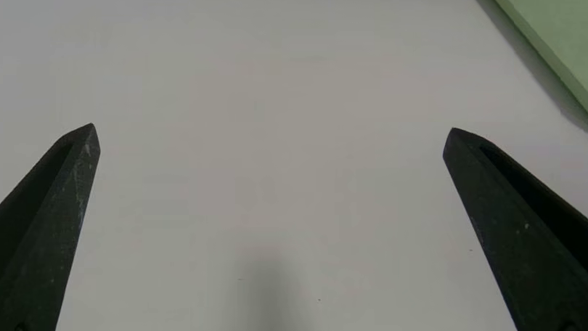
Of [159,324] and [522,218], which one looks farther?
[159,324]

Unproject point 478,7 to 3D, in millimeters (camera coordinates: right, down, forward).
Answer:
(144, -125, 387)

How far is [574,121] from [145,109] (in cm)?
25.0

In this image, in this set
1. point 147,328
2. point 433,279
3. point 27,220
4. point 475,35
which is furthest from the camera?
point 475,35

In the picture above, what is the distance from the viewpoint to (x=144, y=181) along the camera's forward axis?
0.758ft

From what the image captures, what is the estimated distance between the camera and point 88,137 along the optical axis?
112mm

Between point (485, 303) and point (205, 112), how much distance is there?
17.0cm

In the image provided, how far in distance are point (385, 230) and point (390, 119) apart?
0.269 ft

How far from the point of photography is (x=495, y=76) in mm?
319

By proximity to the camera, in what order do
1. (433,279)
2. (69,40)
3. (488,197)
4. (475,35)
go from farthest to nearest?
1. (475,35)
2. (69,40)
3. (433,279)
4. (488,197)

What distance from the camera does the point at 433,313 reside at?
0.196 meters

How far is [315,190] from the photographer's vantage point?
237mm

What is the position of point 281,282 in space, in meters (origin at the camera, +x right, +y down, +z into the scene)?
(-0.006, 0.049, 0.199)

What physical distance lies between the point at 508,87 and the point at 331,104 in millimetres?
116

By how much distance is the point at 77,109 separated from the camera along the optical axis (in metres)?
0.265

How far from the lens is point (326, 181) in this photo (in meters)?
0.241

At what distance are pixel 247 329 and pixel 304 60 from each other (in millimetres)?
192

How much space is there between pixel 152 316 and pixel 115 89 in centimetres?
15.6

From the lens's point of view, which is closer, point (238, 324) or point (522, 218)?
point (522, 218)

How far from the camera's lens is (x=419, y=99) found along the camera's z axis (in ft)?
0.973

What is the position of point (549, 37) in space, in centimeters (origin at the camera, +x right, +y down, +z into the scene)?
(17.9, -9.1, 35.2)

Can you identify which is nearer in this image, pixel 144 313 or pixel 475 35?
pixel 144 313

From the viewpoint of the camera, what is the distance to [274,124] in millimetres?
269
